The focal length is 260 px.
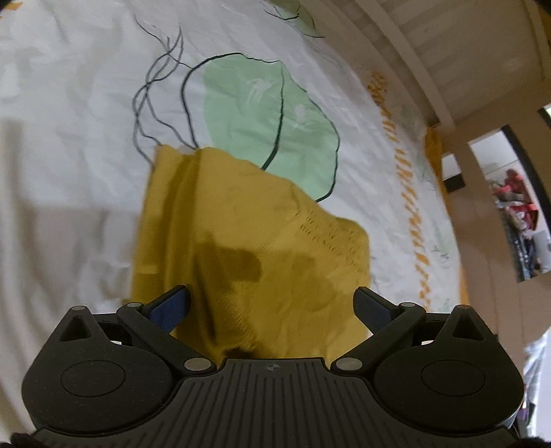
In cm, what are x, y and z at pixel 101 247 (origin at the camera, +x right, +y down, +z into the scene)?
(-9.9, 1.0, 12.5)

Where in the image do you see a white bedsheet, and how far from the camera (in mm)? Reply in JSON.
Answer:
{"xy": [69, 155], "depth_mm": 120}

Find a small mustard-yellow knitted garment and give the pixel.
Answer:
(261, 248)

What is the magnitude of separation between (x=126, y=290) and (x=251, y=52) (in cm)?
34.6

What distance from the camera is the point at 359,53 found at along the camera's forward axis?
710 mm

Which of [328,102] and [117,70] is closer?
[117,70]

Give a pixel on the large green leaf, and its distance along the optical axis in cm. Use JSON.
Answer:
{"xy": [261, 114], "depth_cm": 27.7}

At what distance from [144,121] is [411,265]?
0.451 metres

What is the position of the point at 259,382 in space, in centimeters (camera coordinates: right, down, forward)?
(-0.3, 3.7, 5.5)

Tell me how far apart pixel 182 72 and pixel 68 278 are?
0.704 feet

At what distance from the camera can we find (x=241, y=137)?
9.52 inches

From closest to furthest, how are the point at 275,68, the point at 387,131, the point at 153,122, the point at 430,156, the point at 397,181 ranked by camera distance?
1. the point at 153,122
2. the point at 275,68
3. the point at 397,181
4. the point at 387,131
5. the point at 430,156

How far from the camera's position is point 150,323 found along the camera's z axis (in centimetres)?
7.9

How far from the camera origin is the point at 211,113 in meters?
0.224

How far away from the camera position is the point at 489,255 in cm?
72.7

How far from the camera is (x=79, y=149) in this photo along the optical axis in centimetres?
12.6

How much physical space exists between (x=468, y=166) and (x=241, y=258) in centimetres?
120.6

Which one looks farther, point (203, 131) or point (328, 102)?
point (328, 102)

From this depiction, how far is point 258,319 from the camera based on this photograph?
0.149 meters

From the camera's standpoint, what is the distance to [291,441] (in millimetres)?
37
